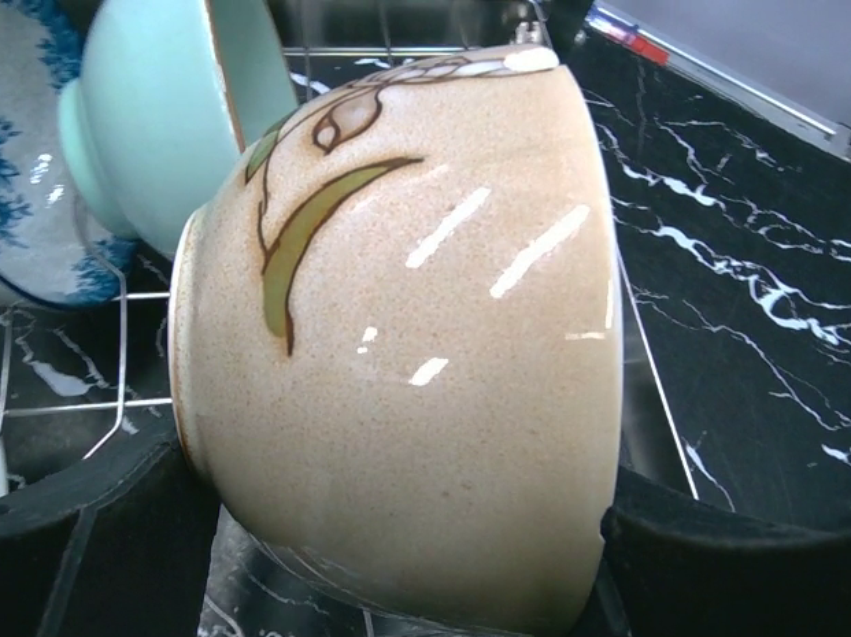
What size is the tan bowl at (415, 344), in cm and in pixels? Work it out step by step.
Physical span ≈ 8.3 cm
Edge pixels: (386, 71), (404, 611)
Span in pixels = √((404 − 386)² + (611 − 71)²) = 540 px
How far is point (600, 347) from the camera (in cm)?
7.0
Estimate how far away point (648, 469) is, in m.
0.259
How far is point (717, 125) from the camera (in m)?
0.346
